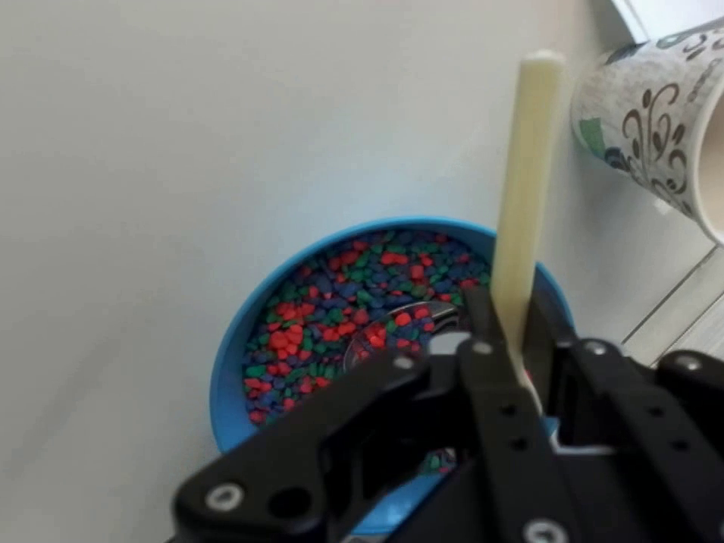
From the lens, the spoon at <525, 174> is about 14cm away.
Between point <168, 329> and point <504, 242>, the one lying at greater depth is point <168, 329>.
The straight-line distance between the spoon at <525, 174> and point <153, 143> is 19cm.
